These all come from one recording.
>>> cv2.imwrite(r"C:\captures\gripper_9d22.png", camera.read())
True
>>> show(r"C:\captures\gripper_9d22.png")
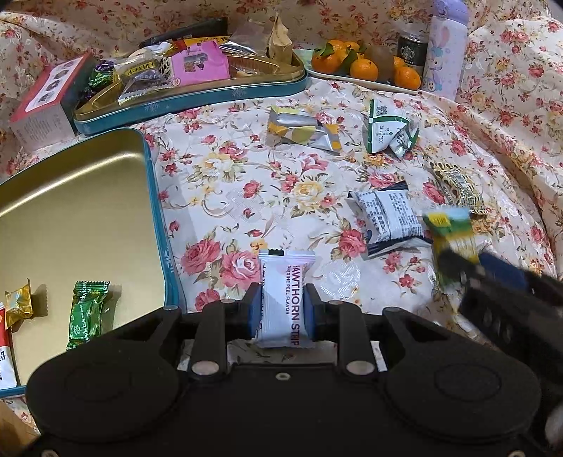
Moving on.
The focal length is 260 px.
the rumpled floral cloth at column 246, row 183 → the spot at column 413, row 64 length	37.6 centimetres
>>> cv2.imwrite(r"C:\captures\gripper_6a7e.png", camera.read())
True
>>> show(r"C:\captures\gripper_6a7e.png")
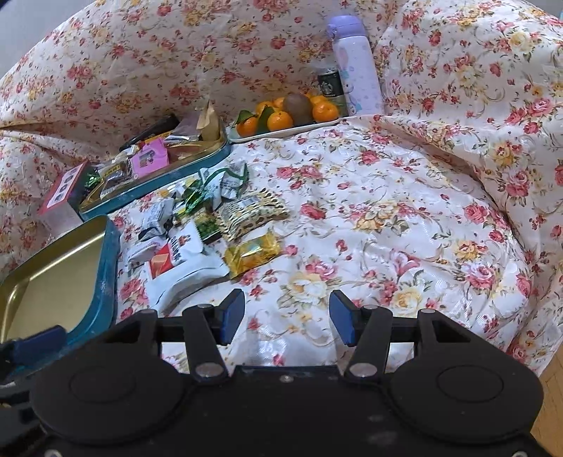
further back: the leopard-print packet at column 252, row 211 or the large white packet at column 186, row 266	the leopard-print packet
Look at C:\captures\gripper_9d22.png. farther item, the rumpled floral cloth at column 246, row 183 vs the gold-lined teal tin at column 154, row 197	the rumpled floral cloth
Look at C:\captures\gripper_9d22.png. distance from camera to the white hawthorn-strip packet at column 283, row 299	13.7 centimetres
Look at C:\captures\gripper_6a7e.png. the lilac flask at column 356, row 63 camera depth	35.1 centimetres
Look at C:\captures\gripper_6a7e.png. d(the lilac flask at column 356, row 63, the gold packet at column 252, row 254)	34.6 centimetres
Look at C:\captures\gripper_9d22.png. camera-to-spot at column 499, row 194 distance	23.2 centimetres
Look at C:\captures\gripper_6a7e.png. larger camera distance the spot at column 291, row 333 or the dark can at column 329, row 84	the dark can at column 329, row 84
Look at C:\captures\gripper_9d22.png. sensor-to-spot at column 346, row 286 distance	17.3 centimetres
